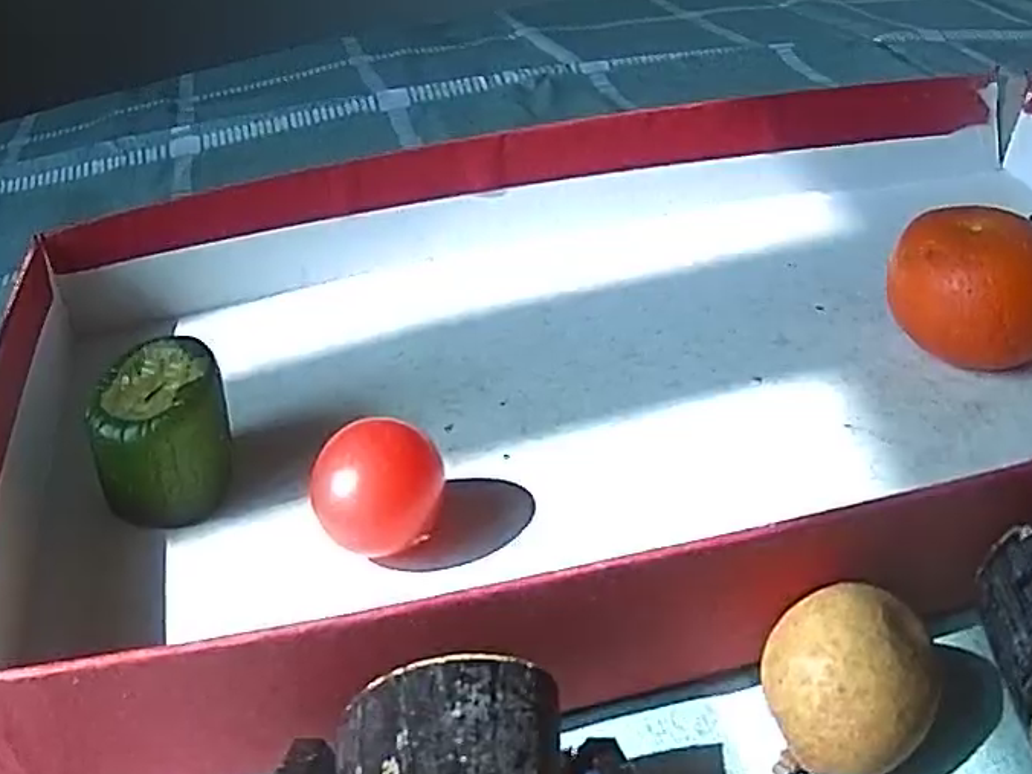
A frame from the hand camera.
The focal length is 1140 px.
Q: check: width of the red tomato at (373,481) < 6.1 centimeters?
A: yes
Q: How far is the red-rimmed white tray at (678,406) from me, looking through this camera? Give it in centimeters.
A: roughly 25.8 centimeters
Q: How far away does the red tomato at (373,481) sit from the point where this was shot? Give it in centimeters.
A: roughly 21.1 centimeters
